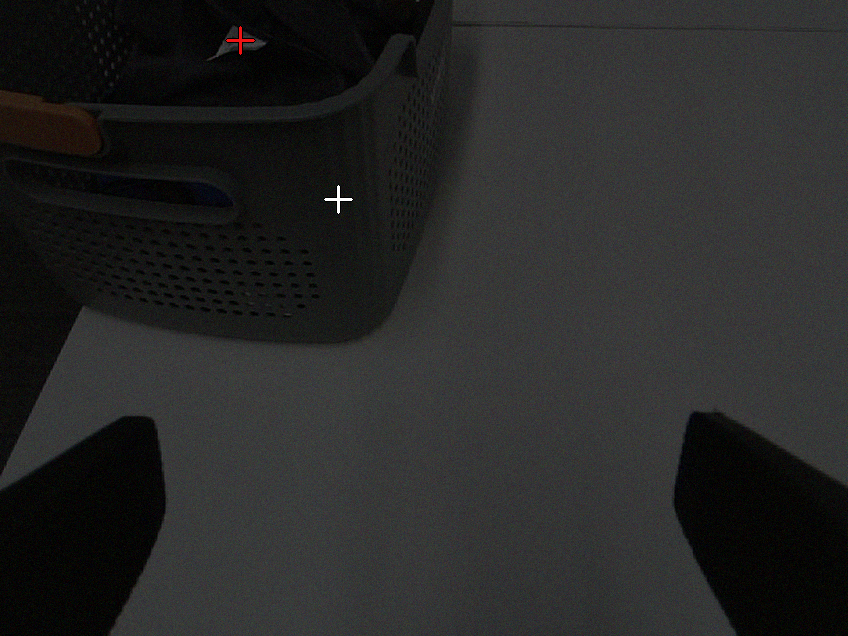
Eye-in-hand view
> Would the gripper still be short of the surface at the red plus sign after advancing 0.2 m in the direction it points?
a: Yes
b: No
a
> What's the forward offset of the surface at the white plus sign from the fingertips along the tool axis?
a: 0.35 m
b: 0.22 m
b
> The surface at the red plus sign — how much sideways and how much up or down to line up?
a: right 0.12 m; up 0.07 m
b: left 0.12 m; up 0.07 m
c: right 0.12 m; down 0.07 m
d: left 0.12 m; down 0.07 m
b
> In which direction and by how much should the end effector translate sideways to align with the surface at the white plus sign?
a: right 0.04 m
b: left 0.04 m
b
